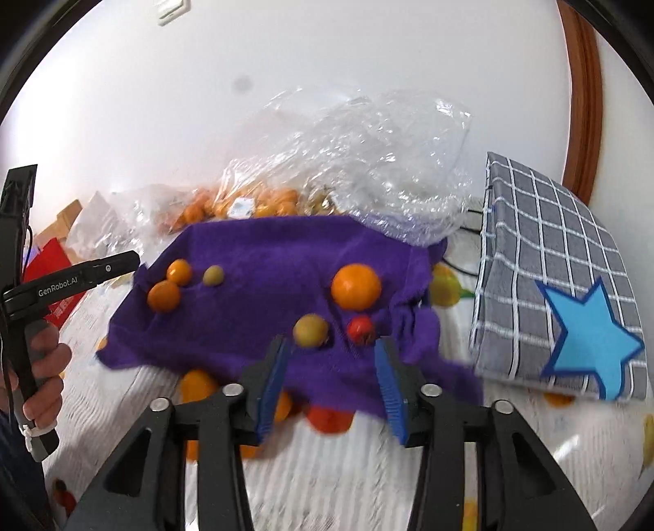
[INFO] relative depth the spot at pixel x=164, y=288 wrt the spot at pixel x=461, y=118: 5.1 centimetres
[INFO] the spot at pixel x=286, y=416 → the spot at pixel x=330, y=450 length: 4.0 centimetres
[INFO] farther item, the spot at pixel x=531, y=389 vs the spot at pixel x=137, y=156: The spot at pixel x=137, y=156
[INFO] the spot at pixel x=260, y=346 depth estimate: 21.2 centimetres
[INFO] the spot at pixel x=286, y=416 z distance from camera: 15.8 centimetres
